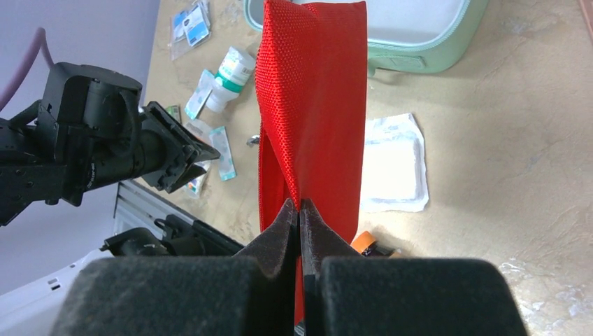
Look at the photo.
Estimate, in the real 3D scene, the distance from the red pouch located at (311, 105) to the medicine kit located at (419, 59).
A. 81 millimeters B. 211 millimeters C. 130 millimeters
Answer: B
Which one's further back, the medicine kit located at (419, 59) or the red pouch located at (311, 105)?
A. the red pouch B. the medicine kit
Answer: B
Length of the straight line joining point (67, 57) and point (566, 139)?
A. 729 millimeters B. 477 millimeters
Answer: A
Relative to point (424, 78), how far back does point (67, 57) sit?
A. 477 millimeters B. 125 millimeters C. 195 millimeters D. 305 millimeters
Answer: C
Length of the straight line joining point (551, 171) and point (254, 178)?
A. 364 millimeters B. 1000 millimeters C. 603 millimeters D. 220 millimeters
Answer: A
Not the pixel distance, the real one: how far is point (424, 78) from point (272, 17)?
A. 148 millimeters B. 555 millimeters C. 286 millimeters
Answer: C
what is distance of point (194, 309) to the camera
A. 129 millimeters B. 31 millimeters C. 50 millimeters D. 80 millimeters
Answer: B
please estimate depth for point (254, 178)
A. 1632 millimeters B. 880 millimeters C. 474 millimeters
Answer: C
